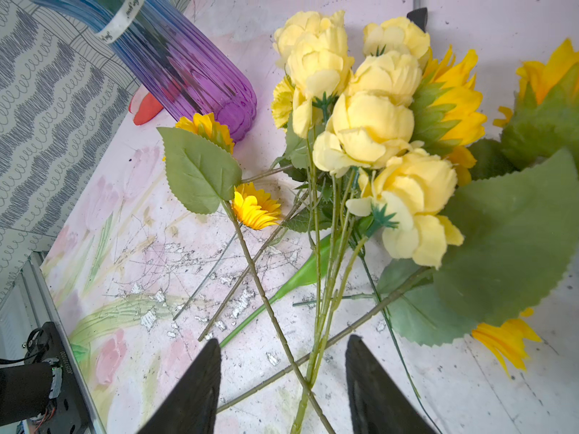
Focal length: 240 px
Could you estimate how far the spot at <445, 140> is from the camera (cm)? roughly 15.6 centimeters
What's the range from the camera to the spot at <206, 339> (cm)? roughly 27.0 centimeters
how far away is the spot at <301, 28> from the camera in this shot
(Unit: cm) roughly 19.9 centimeters
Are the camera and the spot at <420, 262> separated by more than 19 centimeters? no
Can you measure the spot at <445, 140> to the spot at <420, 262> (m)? roughly 0.079 meters
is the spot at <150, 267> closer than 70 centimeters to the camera yes
